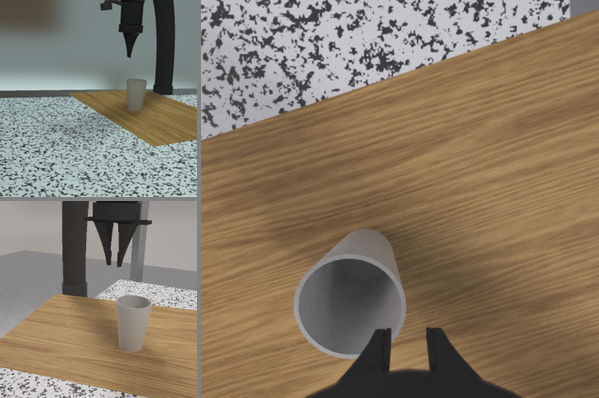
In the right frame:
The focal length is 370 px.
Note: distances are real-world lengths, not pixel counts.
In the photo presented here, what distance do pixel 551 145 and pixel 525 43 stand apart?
8.7cm

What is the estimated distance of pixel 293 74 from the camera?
0.310 metres

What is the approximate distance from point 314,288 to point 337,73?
0.174 metres

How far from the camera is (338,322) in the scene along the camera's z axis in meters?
0.271

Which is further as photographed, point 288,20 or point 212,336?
point 212,336

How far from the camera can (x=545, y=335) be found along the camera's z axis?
35.0cm

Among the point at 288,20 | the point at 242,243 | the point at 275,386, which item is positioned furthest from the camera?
the point at 275,386

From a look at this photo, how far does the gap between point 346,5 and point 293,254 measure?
216 millimetres

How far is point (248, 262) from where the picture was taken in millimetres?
339

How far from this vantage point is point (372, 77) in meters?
0.310

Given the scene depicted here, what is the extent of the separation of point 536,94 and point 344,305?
23.5cm

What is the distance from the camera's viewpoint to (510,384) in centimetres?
35.9

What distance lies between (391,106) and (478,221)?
127 millimetres

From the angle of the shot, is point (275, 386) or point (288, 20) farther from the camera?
point (275, 386)

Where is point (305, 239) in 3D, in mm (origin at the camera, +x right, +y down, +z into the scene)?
(-85, 36, 334)

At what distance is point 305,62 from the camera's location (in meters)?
0.308

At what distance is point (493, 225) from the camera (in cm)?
33.1

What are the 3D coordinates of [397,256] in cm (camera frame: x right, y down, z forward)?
(-0.2, 5.3, 33.7)

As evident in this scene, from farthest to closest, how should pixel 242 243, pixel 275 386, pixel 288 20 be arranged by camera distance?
pixel 275 386 > pixel 242 243 > pixel 288 20

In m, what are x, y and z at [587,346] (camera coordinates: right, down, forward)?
(0.180, 0.142, 0.352)

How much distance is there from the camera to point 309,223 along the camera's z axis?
33.2 cm

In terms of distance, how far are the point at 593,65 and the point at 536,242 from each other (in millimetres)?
158
